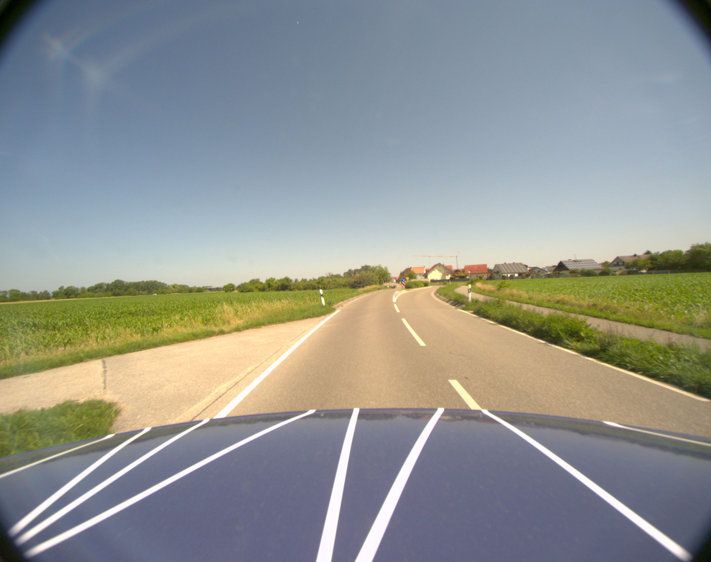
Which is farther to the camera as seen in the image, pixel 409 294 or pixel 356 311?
pixel 409 294

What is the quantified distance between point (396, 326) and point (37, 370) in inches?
335

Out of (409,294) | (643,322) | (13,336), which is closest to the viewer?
(643,322)

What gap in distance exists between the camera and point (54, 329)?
47.7ft

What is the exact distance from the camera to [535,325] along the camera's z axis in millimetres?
6969

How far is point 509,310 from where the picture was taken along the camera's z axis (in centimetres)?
917

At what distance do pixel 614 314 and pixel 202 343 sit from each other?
14.3 meters

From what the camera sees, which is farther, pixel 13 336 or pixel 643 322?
pixel 13 336

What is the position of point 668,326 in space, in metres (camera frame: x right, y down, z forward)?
(9.56, 1.30, 7.66)

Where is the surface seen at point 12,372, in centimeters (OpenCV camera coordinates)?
(-793, 203, 574)

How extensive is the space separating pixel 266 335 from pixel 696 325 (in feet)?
41.6

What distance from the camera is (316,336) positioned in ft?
25.1

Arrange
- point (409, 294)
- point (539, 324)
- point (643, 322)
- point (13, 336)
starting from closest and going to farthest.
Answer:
point (539, 324) → point (643, 322) → point (13, 336) → point (409, 294)

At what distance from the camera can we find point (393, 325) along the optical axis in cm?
876

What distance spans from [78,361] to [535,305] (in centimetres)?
1746

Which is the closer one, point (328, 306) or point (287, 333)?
point (287, 333)

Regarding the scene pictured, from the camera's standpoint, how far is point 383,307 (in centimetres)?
1428

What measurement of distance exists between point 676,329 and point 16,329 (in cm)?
3064

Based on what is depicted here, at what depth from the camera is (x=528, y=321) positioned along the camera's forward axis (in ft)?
24.1

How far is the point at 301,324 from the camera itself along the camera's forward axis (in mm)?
9615

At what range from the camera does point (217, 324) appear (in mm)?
9675

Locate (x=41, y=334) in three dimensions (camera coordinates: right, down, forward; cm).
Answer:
(-1617, 261, 1281)

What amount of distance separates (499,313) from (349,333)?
5.51 m
